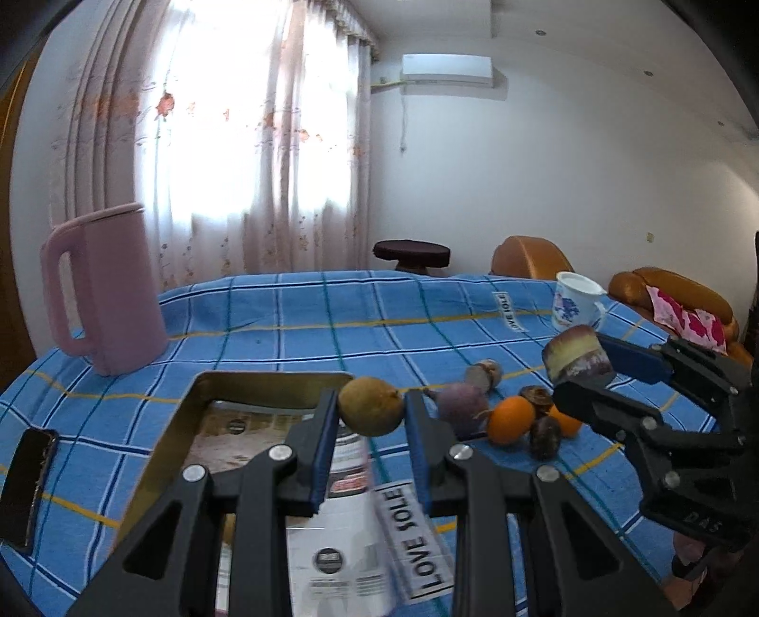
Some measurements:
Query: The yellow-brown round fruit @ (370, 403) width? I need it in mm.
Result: around 25 mm
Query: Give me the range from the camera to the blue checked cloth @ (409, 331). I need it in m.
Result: around 0.427 m
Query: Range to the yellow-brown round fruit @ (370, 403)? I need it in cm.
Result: around 10.8 cm
